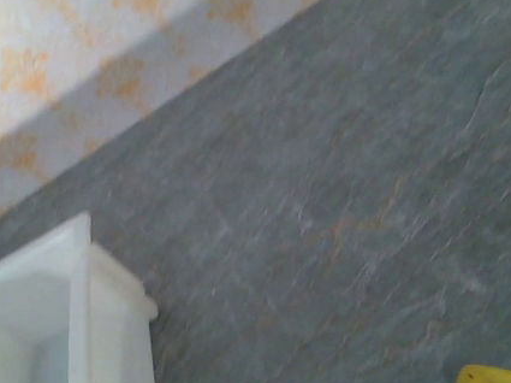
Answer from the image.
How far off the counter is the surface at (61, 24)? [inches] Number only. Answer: 4.4
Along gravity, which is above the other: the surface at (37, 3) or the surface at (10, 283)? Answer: surface at (37, 3)
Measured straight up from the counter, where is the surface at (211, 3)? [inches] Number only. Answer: 1.8
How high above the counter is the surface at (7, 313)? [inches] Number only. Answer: 2.0
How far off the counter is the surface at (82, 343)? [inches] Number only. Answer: 3.0
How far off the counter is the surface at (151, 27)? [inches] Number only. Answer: 2.4
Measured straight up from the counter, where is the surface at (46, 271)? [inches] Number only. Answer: 2.4
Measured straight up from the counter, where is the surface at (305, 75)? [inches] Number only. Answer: 0.0
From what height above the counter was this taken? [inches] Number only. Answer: 9.0
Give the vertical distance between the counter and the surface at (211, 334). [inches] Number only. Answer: 0.0
